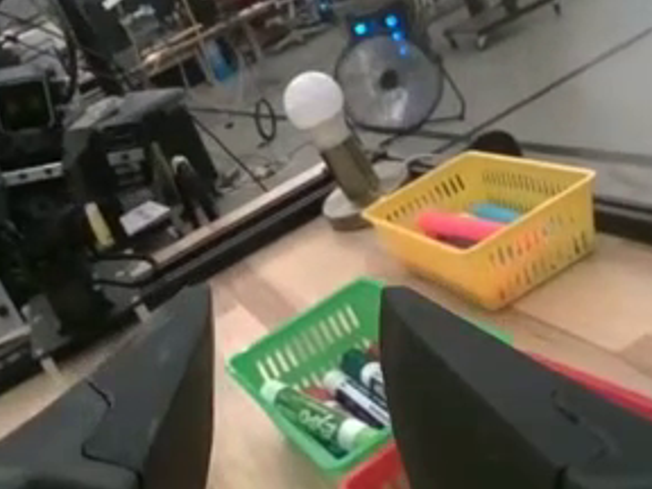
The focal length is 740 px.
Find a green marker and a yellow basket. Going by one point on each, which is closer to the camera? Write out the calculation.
Green marker: pixel (338, 431), depth ≈ 40.2 cm
Yellow basket: pixel (492, 270), depth ≈ 46.4 cm
Comparison: 40.2 < 46.4
Closer: green marker
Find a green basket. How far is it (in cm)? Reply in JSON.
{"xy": [297, 354], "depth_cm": 47.2}
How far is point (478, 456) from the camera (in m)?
0.073
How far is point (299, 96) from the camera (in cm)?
70.1
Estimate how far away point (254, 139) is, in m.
4.417
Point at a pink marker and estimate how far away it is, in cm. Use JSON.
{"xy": [447, 222], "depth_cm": 56.4}
